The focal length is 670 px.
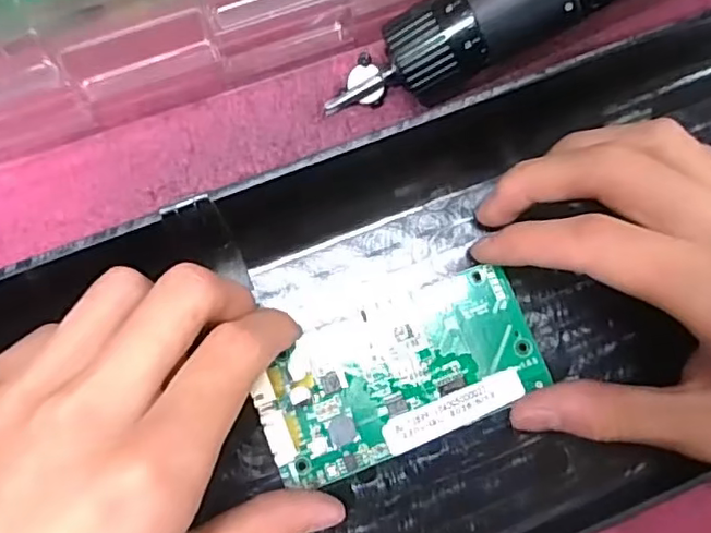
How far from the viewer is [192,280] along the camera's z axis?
0.18 m

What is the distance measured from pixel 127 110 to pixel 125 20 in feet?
0.10

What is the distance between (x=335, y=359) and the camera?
0.739ft

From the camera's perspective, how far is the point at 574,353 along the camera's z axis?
0.24 m

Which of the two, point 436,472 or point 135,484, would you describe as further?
point 436,472

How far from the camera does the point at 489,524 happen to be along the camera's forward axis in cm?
22.5

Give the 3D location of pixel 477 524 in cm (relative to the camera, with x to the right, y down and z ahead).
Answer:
(4.1, 8.6, 22.5)

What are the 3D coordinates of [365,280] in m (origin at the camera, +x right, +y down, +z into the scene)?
(0.004, 0.005, 0.236)

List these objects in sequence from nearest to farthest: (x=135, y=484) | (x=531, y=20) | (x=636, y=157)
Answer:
(x=135, y=484)
(x=636, y=157)
(x=531, y=20)

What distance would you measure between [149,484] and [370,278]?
10.7cm

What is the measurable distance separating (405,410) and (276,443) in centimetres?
4.3

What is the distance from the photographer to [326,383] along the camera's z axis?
0.731 ft

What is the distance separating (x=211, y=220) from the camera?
230 millimetres

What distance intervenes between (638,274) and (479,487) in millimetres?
90

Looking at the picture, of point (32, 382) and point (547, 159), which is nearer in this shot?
point (32, 382)

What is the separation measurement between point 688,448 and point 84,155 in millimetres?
226

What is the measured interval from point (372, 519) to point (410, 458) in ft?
0.08

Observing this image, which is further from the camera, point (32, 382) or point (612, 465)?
point (612, 465)

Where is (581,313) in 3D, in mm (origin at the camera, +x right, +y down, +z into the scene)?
(81, 17, 239)

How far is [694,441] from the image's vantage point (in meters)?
0.20

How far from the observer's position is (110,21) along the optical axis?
0.24 m

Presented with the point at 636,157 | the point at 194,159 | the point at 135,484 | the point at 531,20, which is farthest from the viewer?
the point at 194,159

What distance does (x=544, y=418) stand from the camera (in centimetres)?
21.8
